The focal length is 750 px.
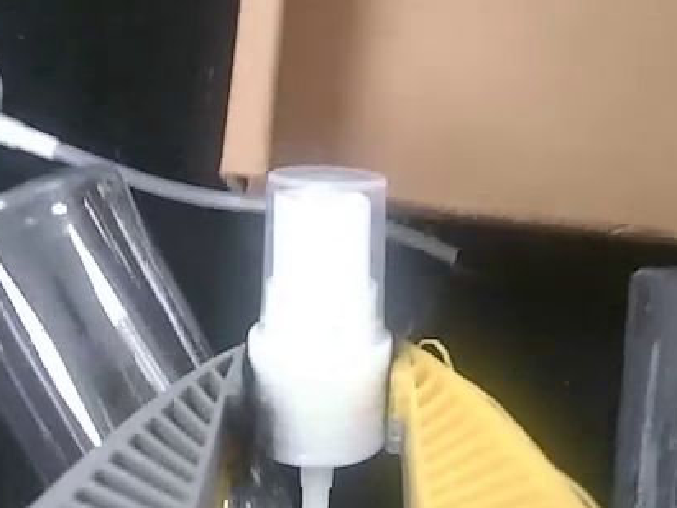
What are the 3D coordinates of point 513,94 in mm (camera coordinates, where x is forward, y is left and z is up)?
(197, -46, 42)

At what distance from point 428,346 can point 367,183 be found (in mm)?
88

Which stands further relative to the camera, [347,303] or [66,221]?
[66,221]

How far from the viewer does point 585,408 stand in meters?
0.195

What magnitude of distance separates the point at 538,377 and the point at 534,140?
62 mm

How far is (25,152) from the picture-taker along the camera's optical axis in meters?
0.185

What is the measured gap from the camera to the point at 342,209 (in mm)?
110

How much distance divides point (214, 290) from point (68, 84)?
0.062 m

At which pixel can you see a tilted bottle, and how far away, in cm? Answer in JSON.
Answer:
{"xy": [68, 309], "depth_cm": 14.4}

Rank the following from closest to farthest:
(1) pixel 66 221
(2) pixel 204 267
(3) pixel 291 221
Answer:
(3) pixel 291 221 < (1) pixel 66 221 < (2) pixel 204 267

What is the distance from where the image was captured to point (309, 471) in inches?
5.01

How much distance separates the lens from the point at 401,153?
7.58 inches

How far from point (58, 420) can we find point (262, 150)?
0.065 metres

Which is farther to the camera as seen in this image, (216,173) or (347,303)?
(216,173)

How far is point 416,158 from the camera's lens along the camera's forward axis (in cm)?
19.3

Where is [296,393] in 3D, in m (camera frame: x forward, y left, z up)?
(0.118, 0.007, -0.022)

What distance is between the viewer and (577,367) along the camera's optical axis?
195mm

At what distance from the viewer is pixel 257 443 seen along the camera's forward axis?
0.125 metres
